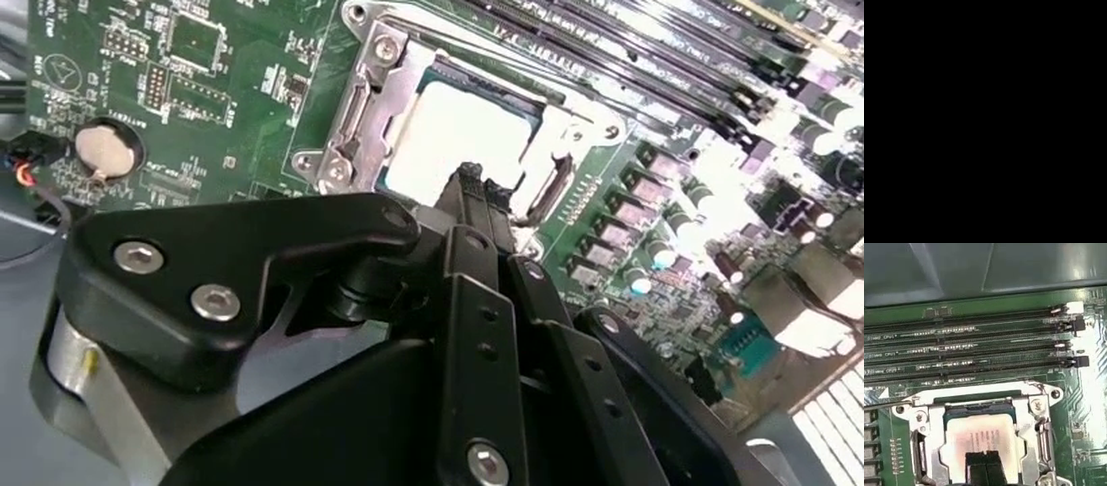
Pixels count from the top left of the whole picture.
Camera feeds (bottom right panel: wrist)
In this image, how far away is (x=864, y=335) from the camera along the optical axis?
19.7 centimetres

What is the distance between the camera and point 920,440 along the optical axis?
0.659 ft

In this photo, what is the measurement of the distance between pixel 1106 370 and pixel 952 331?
96 mm

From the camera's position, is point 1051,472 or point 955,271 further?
point 1051,472

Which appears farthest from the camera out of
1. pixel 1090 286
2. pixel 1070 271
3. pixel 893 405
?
pixel 1090 286

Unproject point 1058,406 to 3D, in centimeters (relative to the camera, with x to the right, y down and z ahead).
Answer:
(4.4, 2.5, 20.8)

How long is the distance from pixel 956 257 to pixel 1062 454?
14.0 cm

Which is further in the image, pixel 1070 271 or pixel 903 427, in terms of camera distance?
pixel 903 427

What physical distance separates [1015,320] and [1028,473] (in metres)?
0.090

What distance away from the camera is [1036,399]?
20.1 centimetres

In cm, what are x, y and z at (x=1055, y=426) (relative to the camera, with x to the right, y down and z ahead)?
(4.2, 3.7, 20.8)

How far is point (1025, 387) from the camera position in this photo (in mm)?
203

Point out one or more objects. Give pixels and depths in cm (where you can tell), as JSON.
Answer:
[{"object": "cpu cover", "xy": [917, 454], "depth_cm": 20.0}, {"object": "thin wire locking lever", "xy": [875, 407]}]

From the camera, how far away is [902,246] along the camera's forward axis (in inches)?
4.24

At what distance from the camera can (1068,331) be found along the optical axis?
19.6 cm

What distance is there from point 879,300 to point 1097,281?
130 mm

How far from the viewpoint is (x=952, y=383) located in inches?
7.94

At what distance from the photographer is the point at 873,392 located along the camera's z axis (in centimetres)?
20.0
